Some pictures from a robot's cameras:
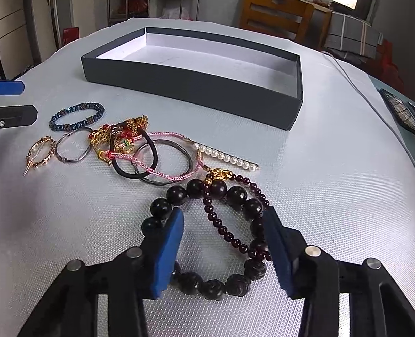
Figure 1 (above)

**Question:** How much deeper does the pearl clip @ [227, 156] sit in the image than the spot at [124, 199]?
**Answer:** Roughly 1.1 in.

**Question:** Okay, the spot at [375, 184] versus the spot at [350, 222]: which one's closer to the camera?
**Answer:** The spot at [350, 222] is nearer the lens.

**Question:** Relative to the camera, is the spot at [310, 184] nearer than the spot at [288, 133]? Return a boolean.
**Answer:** true

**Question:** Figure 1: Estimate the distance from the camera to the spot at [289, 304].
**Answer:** 4.1 in from the camera.

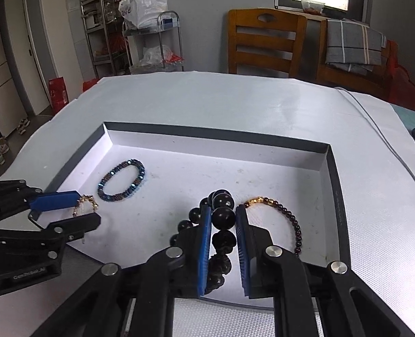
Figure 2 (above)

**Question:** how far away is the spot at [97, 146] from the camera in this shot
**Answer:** 10.3 in from the camera.

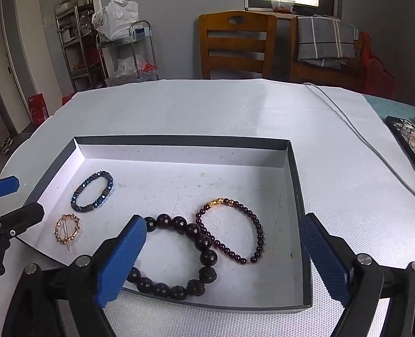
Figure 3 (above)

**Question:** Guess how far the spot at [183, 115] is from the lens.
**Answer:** 13.8 in or so.

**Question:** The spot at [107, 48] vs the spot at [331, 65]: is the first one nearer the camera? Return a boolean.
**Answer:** false

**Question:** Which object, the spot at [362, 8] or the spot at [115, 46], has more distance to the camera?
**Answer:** Probably the spot at [115, 46].

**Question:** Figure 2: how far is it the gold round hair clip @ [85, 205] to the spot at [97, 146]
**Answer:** Roughly 3.6 in in a straight line.

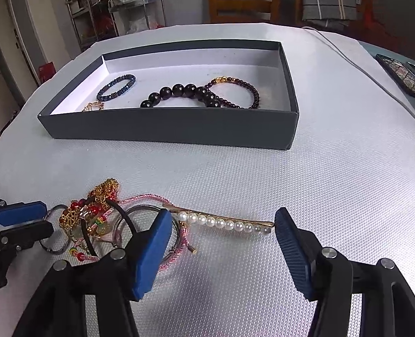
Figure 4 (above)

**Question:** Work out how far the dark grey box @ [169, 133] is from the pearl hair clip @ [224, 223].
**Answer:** Around 3.6 in, point to point.

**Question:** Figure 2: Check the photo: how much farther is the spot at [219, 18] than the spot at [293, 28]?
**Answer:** 6.1 in farther.

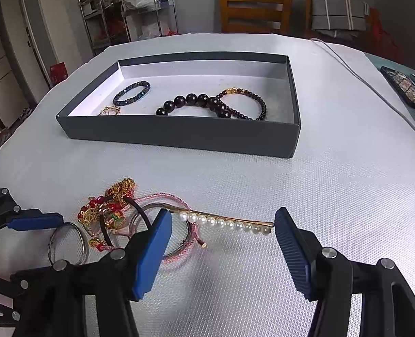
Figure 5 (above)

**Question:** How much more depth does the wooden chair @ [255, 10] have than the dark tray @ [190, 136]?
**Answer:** About 27.1 in.

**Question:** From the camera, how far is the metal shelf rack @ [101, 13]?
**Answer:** Estimated at 63.4 in.

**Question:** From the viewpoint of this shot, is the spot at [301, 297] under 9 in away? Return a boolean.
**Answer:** true

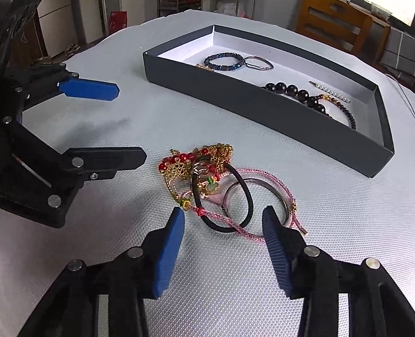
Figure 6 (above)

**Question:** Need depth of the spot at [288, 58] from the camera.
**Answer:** Its depth is about 11.0 in.

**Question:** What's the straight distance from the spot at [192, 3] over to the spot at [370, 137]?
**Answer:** Roughly 100.4 in in a straight line.

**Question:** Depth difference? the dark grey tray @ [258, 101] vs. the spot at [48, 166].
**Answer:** Around 3.9 in, I think.

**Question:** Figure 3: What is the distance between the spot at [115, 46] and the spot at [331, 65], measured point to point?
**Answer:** Estimated: 49.4 in.

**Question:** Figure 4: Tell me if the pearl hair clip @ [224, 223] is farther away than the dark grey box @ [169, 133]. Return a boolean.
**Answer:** false

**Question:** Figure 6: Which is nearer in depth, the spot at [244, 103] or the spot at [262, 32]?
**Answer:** Pretty sure it's the spot at [244, 103].

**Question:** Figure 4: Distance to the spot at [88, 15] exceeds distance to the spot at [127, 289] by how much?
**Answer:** By about 61.0 in.

